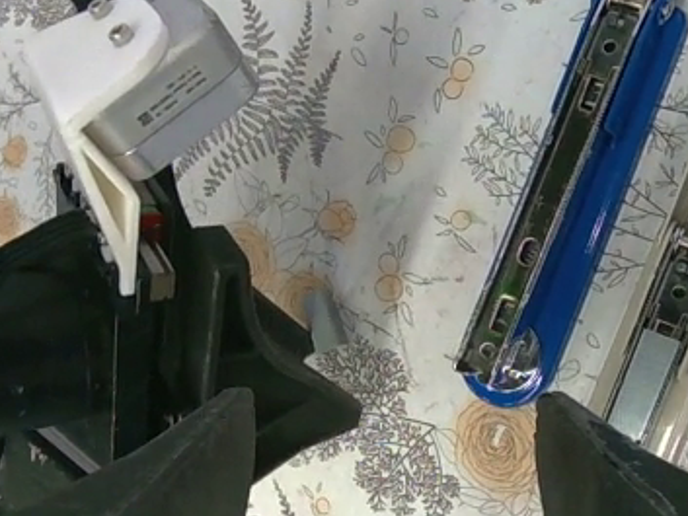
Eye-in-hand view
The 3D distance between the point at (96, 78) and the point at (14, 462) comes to 0.334 meters.
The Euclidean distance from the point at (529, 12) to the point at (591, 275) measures 0.101 meters.
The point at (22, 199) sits 0.444 meters from the camera.
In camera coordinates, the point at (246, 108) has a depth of 0.358 meters.
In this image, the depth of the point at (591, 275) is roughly 0.268 meters.
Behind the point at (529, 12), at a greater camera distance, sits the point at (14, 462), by 0.158 meters.
